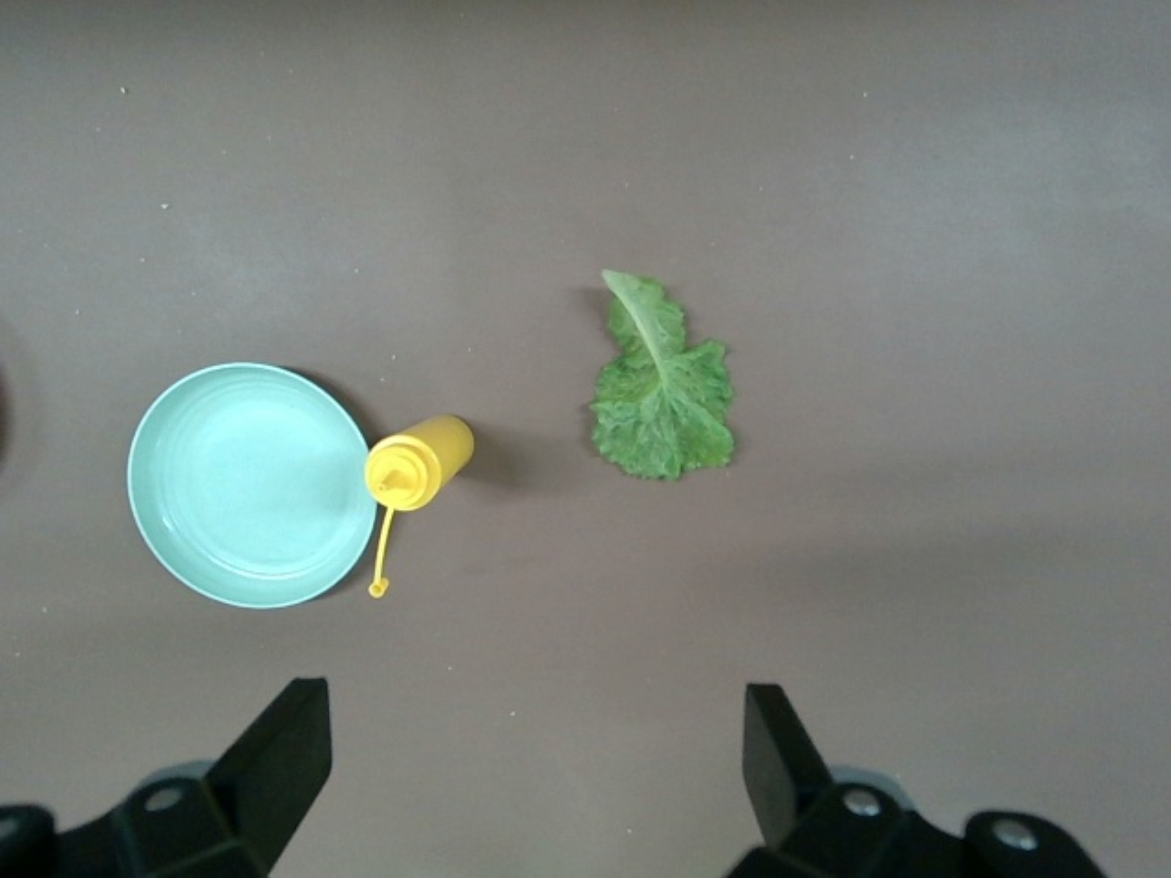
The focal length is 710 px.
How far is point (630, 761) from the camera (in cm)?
61.5
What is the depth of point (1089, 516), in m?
0.576
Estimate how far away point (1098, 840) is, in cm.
61.8
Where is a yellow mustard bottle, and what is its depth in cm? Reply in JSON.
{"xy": [421, 463], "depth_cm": 42.3}
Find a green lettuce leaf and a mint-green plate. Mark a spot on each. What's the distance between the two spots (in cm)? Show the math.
Green lettuce leaf: at (659, 388), depth ≈ 54.4 cm
Mint-green plate: at (251, 485), depth ≈ 57.4 cm
Difference in the image plane ≈ 33.8 cm
Depth difference = 57.4 − 54.4 = 3.0 cm
Distance = √(difference in the image plane² + depth difference²) = √(33.8² + 3.0²) = 33.9 cm
